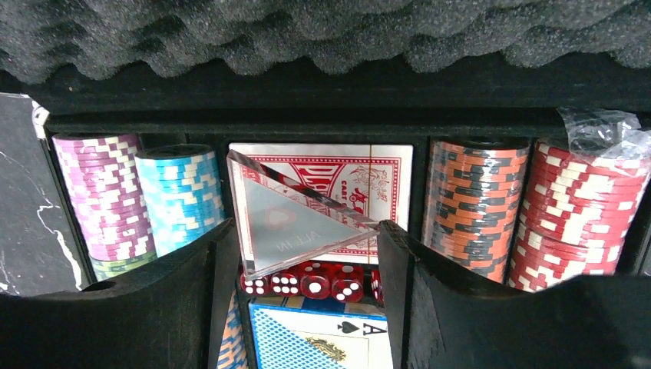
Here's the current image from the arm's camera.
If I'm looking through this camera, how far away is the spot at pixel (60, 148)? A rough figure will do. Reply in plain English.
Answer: Maybe 16 cm.
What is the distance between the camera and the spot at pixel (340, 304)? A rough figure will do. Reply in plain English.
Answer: Approximately 19 cm.
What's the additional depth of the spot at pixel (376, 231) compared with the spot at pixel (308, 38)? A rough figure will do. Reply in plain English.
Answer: by 6 cm
